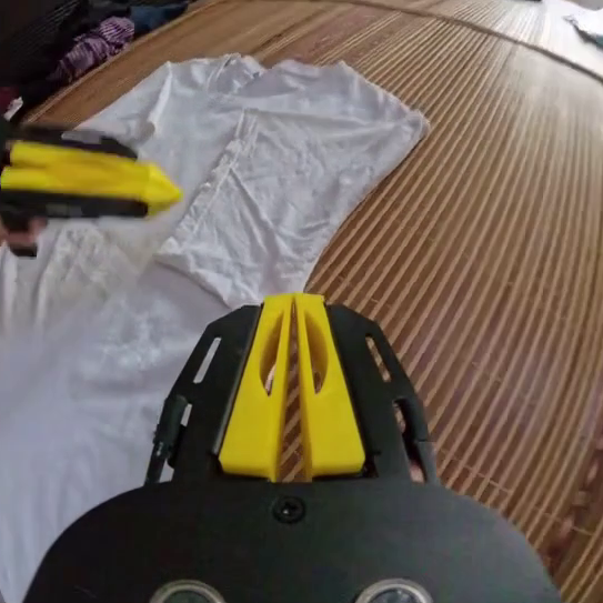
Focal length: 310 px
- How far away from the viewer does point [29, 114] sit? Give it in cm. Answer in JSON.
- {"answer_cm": 78.2}
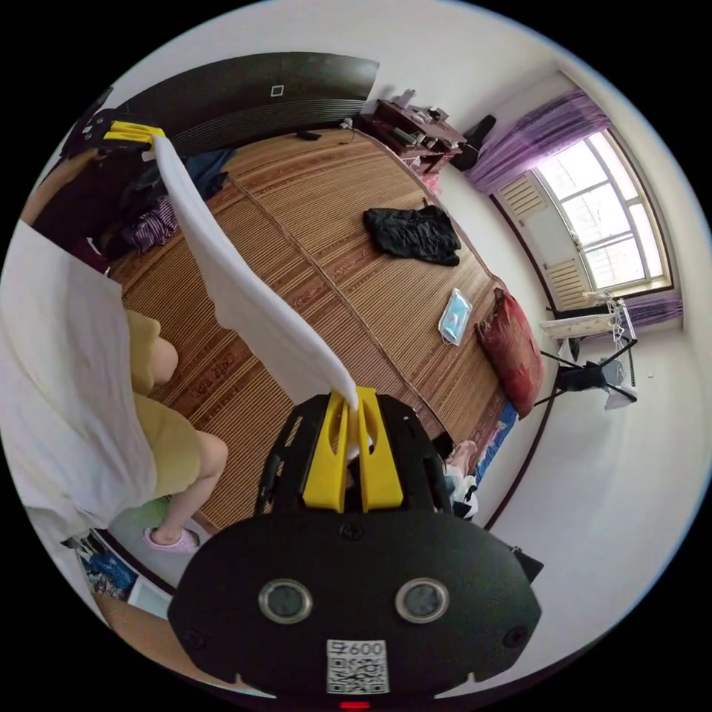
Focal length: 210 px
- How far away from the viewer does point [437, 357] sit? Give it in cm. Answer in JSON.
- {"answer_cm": 119.4}
